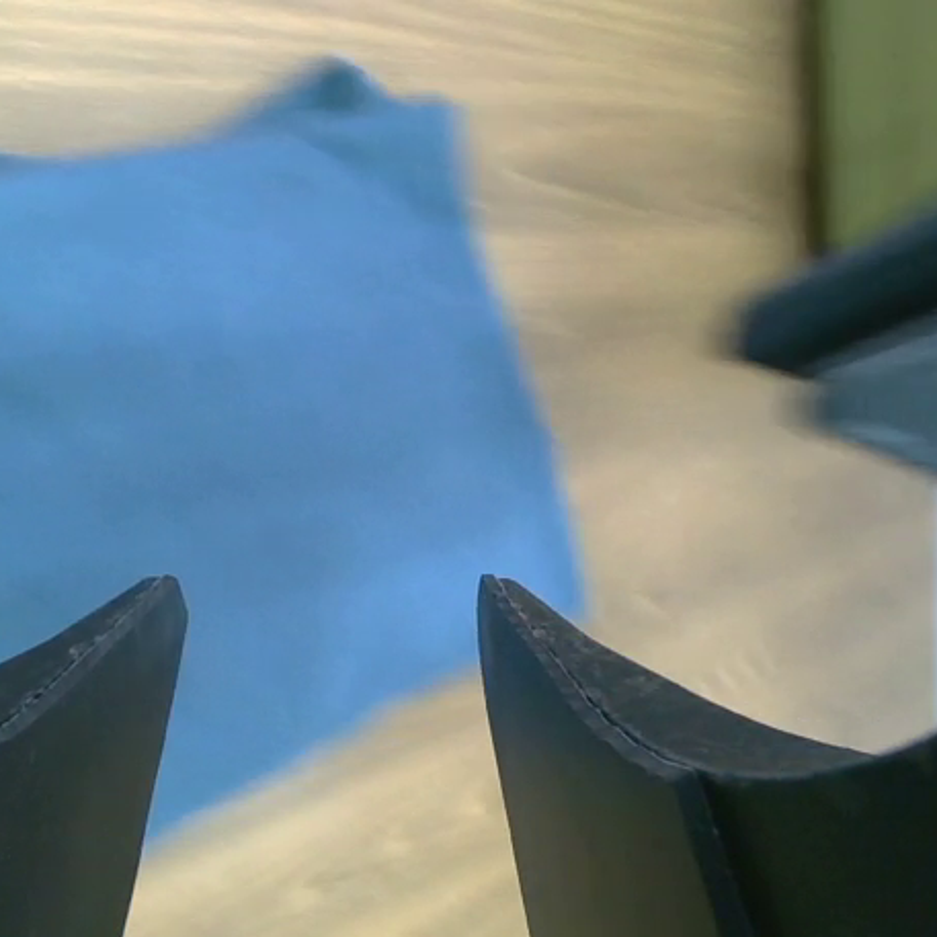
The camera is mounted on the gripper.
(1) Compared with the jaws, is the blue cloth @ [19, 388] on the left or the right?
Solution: left
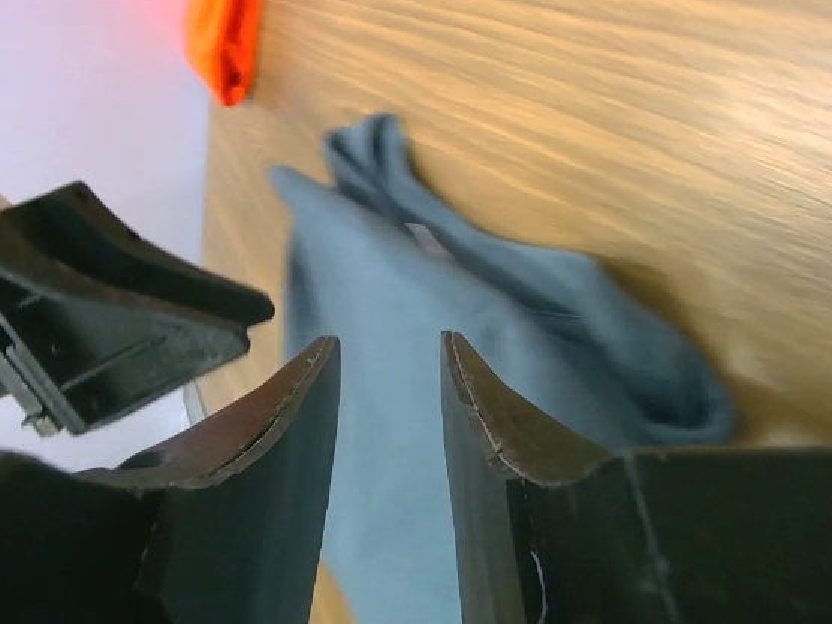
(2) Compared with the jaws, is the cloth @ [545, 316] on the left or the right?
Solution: right
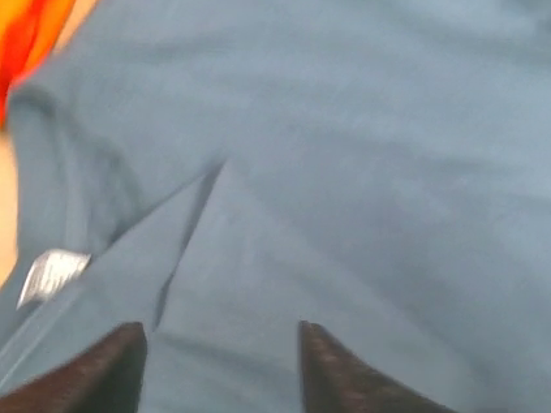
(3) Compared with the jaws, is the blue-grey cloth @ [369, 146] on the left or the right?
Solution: right
